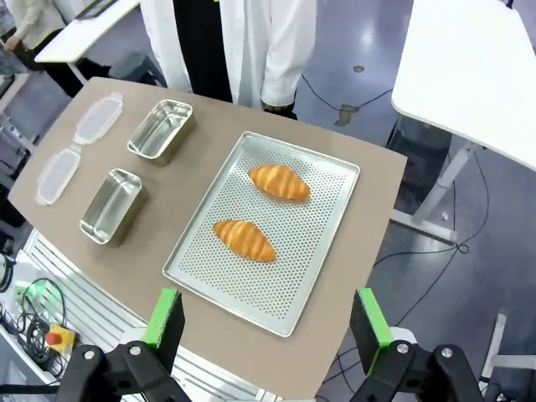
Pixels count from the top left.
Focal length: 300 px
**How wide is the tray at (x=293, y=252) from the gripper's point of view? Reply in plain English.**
The tray at (x=293, y=252) measures 30.9 centimetres across.

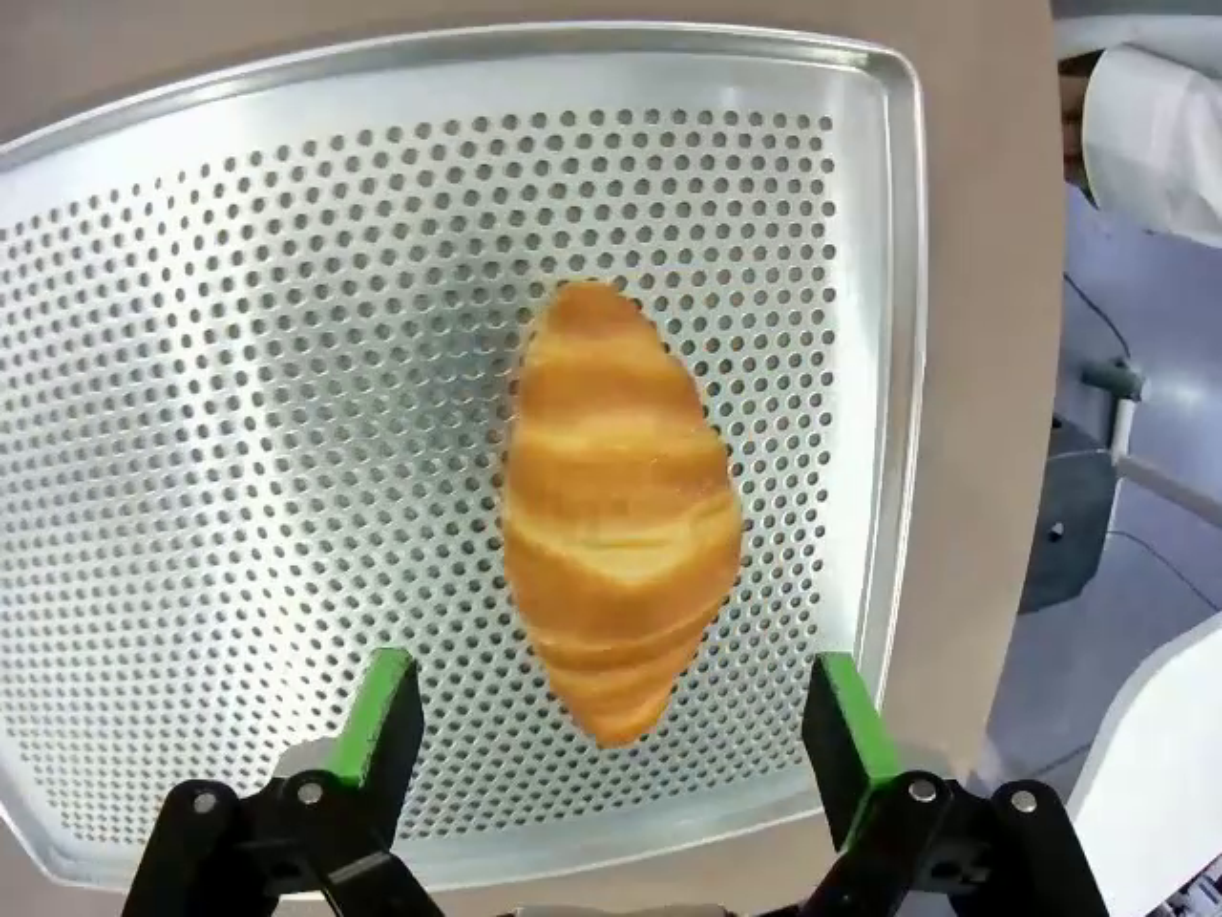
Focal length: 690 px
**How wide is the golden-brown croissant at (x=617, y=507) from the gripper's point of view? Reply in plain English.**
The golden-brown croissant at (x=617, y=507) measures 6.5 centimetres across.

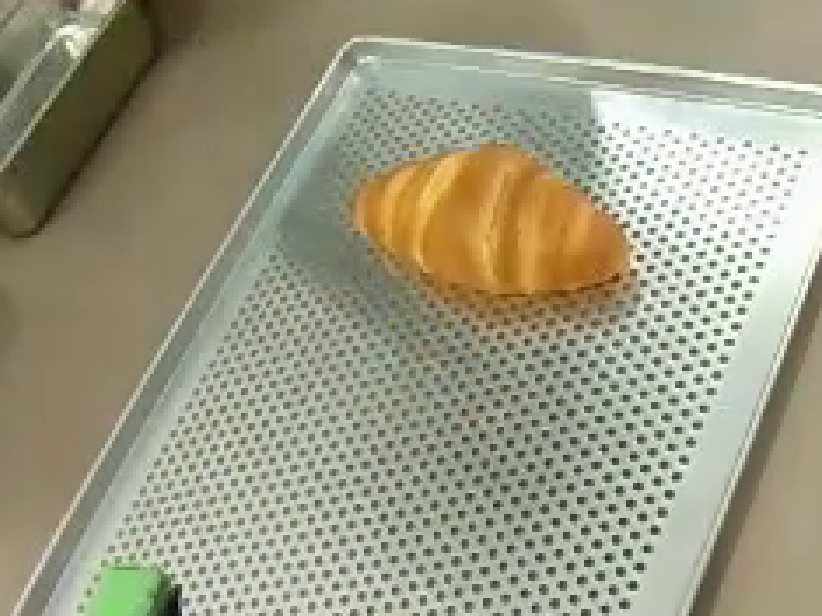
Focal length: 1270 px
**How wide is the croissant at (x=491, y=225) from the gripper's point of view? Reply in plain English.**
The croissant at (x=491, y=225) measures 7.2 centimetres across.

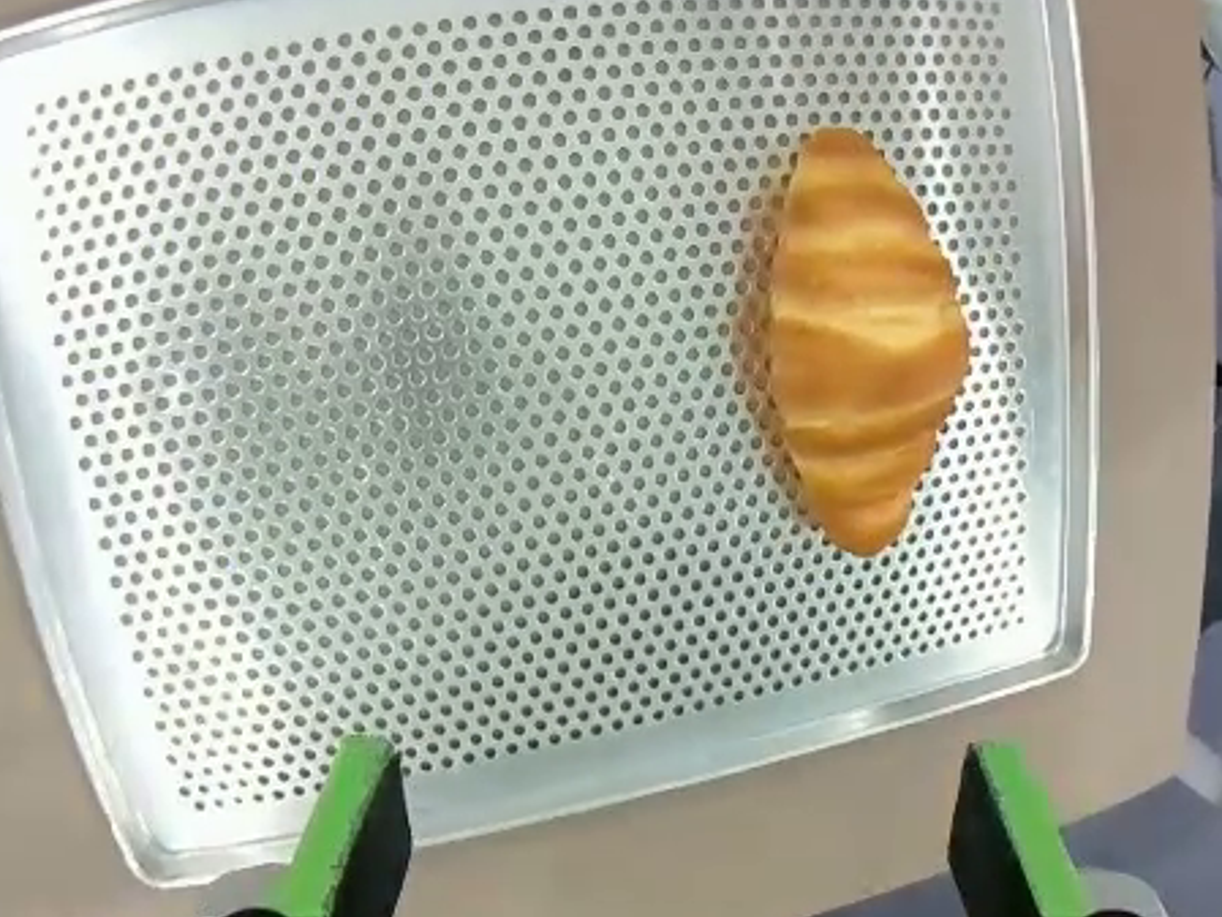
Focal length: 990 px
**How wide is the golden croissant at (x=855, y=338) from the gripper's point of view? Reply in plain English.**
The golden croissant at (x=855, y=338) measures 6.7 centimetres across.

